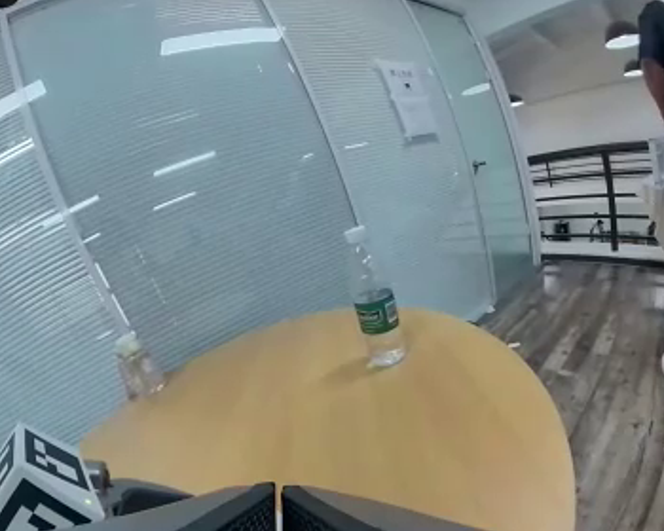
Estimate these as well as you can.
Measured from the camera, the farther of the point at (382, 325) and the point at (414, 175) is the point at (414, 175).
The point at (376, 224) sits 1.44 meters from the camera.
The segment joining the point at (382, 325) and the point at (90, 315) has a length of 0.93 meters.
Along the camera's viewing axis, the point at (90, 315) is 0.74 meters out.
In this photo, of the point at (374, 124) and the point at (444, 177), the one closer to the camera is the point at (374, 124).
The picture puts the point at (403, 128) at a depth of 1.59 meters.
